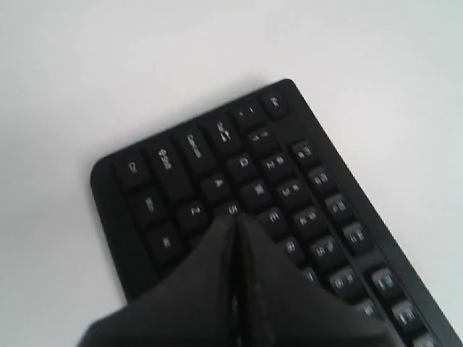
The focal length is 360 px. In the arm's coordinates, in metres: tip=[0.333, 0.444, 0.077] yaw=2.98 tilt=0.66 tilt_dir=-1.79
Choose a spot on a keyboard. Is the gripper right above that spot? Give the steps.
Keyboard: pixel (257, 155)
Going straight down, the gripper lands at: (222, 264)
Gap right in the picture ≈ 0.018 m
Gap up in the picture ≈ 0.061 m
Picture right, in the arm's axes = (cos(yaw), sin(yaw)) = (cos(2.98), sin(2.98)) = (-0.987, 0.161)
Picture up, in the arm's axes = (-sin(yaw), cos(yaw)) = (-0.161, -0.987)
Move = gap right × picture right + gap up × picture up = 0.018 × (-0.987, 0.161) + 0.061 × (-0.161, -0.987) = (-0.028, -0.057) m
New position = tip + move = (0.333, 0.444) + (-0.028, -0.057) = (0.305, 0.387) m
Length of the move = √((-0.028)² + (-0.057)²) = 0.064 m
Lined up (within 0.02 m)? 0.064 ≥ 0.02, so no
